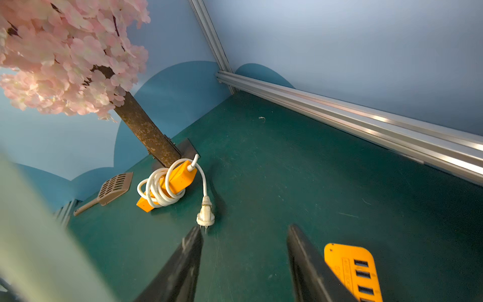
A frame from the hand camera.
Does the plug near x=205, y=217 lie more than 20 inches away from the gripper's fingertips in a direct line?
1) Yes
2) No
2) No
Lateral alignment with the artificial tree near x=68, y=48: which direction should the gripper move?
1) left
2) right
1) left
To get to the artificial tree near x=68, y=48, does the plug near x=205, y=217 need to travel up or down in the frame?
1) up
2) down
1) up
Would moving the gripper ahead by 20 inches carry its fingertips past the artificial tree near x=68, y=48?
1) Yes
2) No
1) Yes
